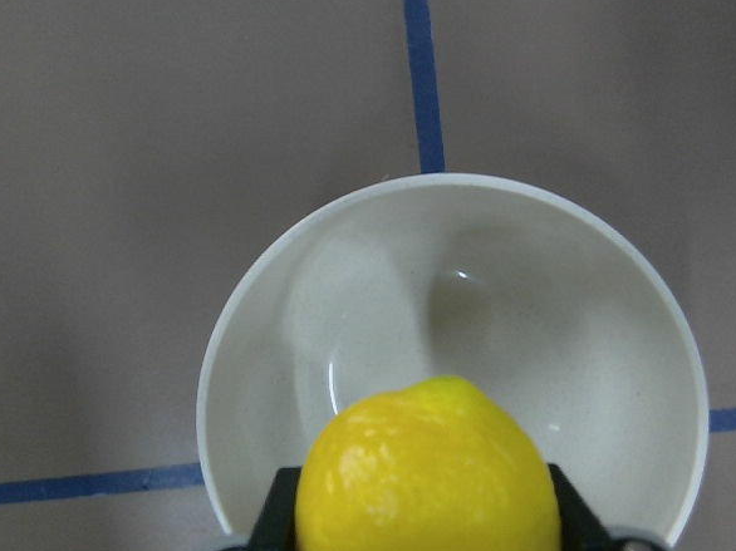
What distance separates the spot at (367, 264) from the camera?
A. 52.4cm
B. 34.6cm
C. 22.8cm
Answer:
C
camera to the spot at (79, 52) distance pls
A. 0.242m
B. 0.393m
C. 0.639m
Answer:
A
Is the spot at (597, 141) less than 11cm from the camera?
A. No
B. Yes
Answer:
A
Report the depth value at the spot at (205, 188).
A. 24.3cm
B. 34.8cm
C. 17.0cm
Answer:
A
